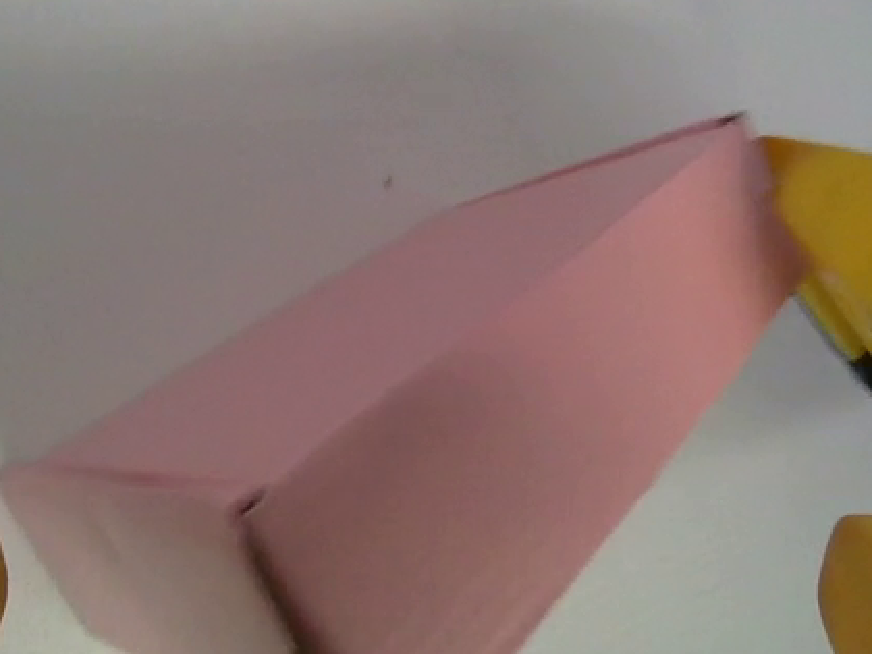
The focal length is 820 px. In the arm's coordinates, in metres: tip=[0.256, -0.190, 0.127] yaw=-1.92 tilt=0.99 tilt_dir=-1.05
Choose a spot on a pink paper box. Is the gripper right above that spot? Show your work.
Pink paper box: at (329, 526)
Going straight down, the gripper lands at: (392, 548)
Gap right in the picture ≈ -0.010 m
Gap up in the picture ≈ 0.003 m
Picture right, in the arm's axes = (cos(yaw), sin(yaw)) = (cos(-1.92), sin(-1.92)) = (-0.342, -0.940)
Picture up, in the arm's axes = (-sin(yaw), cos(yaw)) = (0.940, -0.342)
Move = gap right * picture right + gap up * picture up = -0.010 * (-0.342, -0.940) + 0.003 * (0.940, -0.342) = (0.006, 0.008) m
Target = tip + move = (0.256, -0.190) + (0.006, 0.008) = (0.262, -0.182) m
Distance to move = sqrt(0.006^2 + 0.008^2) = 0.010 m
Lined up (within 0.02 m)? 0.010 < 0.02, so yes
